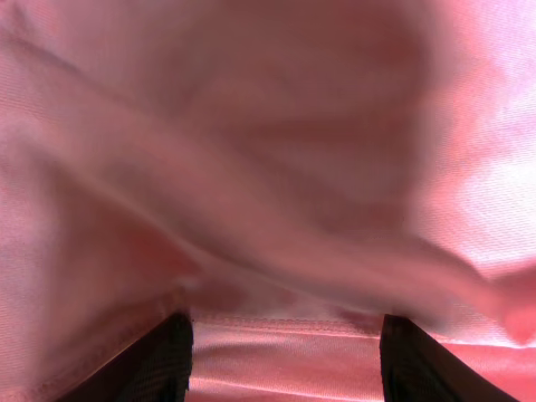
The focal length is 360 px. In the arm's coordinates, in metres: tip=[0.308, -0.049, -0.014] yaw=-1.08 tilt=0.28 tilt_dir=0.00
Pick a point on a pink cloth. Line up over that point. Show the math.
Pink cloth: at (231, 160)
Going straight down, the gripper lands at: (274, 328)
Offset right in the picture ≈ -0.010 m
Offset up in the picture ≈ 0.044 m
Picture right, in the arm's axes = (cos(yaw), sin(yaw)) = (cos(-1.08), sin(-1.08)) = (0.471, -0.882)
Picture up, in the arm's axes = (-sin(yaw), cos(yaw)) = (0.882, 0.471)
Move = offset right * picture right + offset up * picture up = -0.010 * (0.471, -0.882) + 0.044 * (0.882, 0.471) = (0.034, 0.030) m
Goal = tip + move = (0.308, -0.049) + (0.034, 0.030) = (0.342, -0.019) m
Distance to move = sqrt(0.034^2 + 0.030^2) = 0.045 m
Already lined up (within 0.02 m)? 0.045 >= 0.02, so no
